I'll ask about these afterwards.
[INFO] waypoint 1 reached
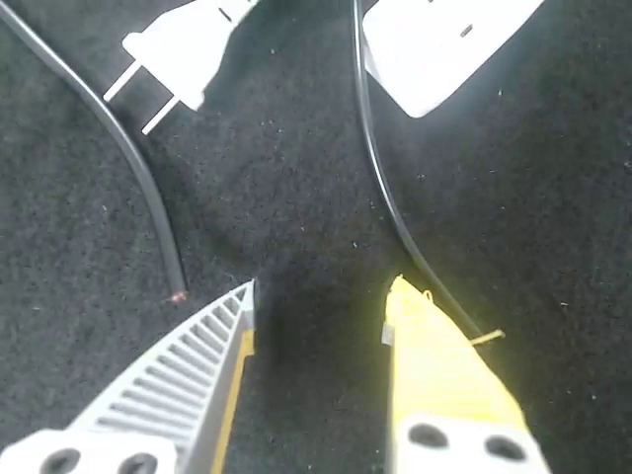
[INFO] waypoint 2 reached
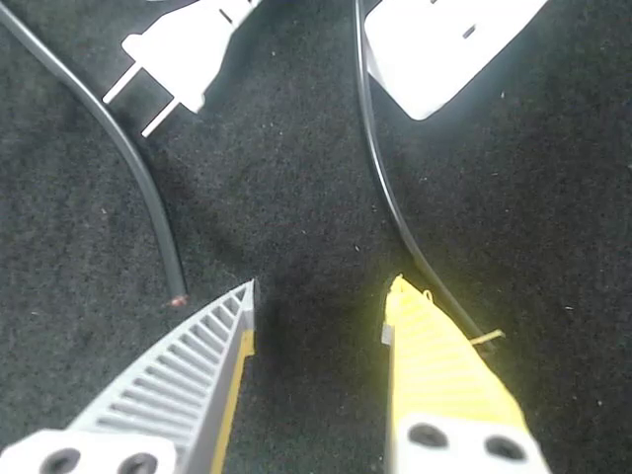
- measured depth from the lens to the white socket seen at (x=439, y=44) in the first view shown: 12.2 centimeters
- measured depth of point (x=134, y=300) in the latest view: 12.9 centimeters
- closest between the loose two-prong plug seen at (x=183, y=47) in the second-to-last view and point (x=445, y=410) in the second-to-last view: Point (x=445, y=410) in the second-to-last view
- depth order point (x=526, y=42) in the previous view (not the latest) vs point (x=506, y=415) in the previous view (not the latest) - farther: Point (x=526, y=42) in the previous view (not the latest)
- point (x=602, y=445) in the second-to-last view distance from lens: 13.7 centimeters
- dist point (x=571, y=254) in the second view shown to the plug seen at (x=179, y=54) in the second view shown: 12.4 centimeters
